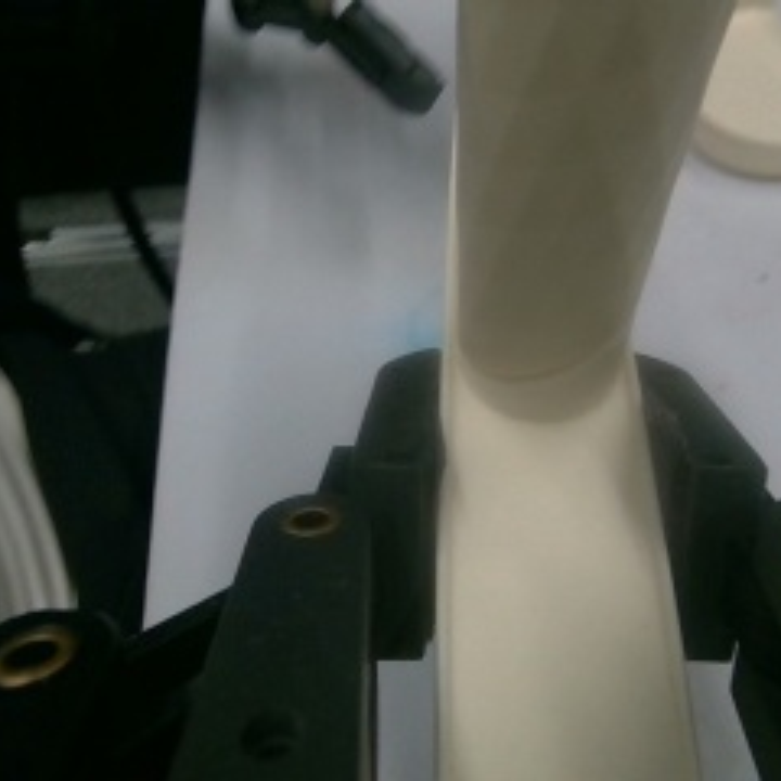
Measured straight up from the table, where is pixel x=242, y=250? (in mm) approximately 0 millimetres
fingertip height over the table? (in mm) approximately 87 millimetres
